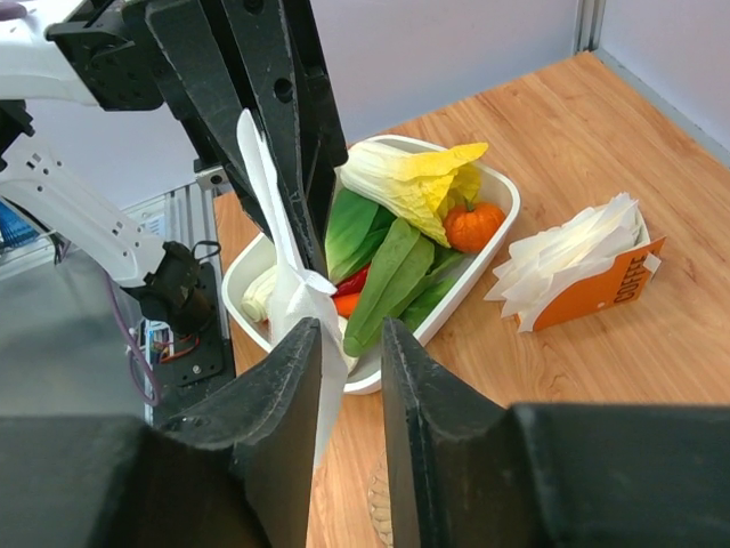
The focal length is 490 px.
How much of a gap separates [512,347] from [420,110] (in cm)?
51.6

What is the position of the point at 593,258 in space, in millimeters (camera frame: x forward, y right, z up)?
(497, 230, 16)

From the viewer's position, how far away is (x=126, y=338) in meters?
0.71

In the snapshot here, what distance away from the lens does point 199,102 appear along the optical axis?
18.9 cm

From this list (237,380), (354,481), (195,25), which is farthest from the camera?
(354,481)

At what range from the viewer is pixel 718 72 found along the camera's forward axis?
2.135 feet

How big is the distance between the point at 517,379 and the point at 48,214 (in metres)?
0.53

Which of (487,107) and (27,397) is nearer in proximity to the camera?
(27,397)

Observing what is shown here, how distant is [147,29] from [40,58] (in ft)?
0.58

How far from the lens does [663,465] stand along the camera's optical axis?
3.2 cm

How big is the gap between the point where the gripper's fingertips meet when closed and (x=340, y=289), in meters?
0.49

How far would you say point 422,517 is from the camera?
67mm

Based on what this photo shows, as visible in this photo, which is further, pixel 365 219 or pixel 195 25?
pixel 365 219

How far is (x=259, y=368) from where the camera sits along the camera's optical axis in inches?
3.97

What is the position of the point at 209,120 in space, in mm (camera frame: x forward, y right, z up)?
(191, -62, 61)

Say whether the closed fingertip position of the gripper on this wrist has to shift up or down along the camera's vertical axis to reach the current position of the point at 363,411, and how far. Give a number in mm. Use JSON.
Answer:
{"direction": "down", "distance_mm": 145}

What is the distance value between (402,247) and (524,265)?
0.15 m

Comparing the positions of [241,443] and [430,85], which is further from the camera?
[430,85]

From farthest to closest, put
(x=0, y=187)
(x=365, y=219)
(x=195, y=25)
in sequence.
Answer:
(x=365, y=219)
(x=0, y=187)
(x=195, y=25)

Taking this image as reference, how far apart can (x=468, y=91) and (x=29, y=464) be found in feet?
3.19

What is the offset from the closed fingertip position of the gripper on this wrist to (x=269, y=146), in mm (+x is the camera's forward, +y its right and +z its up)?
(47, -29, 68)

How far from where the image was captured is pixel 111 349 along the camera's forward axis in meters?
0.72

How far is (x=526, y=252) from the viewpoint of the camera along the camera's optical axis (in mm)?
521

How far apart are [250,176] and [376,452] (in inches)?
17.04

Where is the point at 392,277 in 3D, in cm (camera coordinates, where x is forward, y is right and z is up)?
(58.0, 3.2, -0.5)

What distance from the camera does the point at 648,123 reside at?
731 millimetres

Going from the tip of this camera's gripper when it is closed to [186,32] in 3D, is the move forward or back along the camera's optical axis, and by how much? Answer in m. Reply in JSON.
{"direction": "forward", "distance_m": 0.030}
